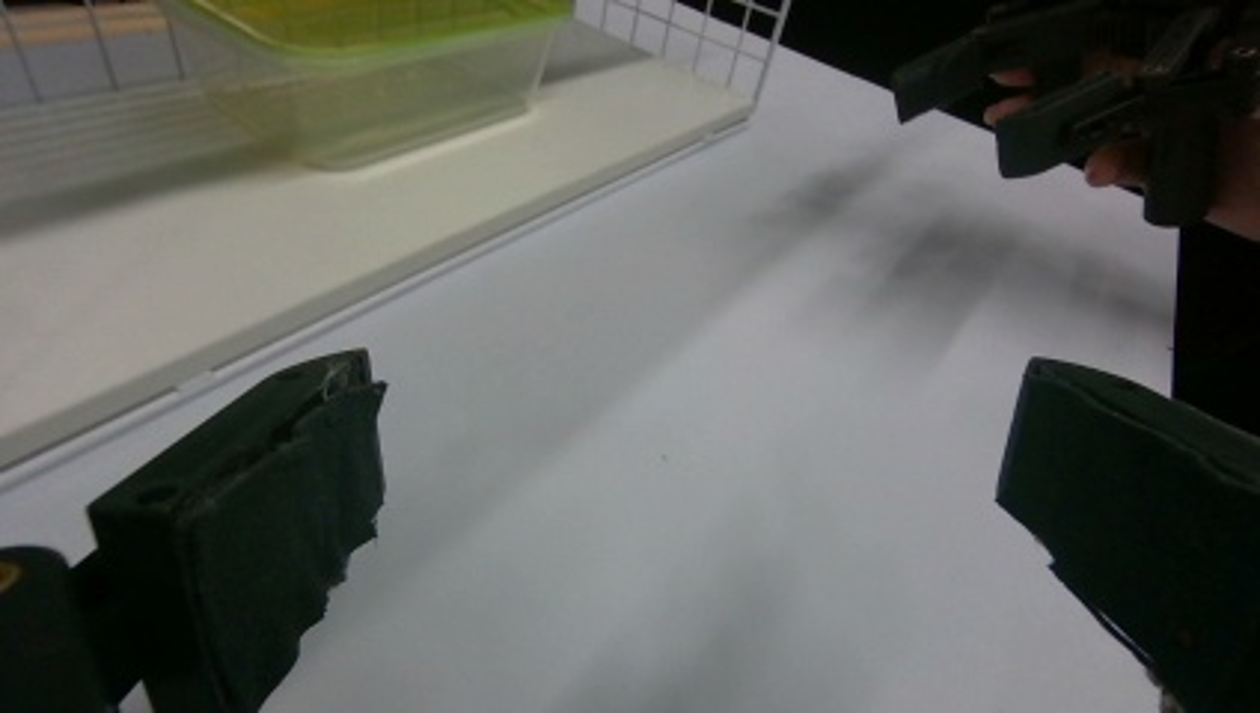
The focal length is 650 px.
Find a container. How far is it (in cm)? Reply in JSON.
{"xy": [355, 81], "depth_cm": 22.8}
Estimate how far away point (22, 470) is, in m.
0.15
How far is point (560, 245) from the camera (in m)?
0.27
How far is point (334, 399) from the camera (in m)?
0.07
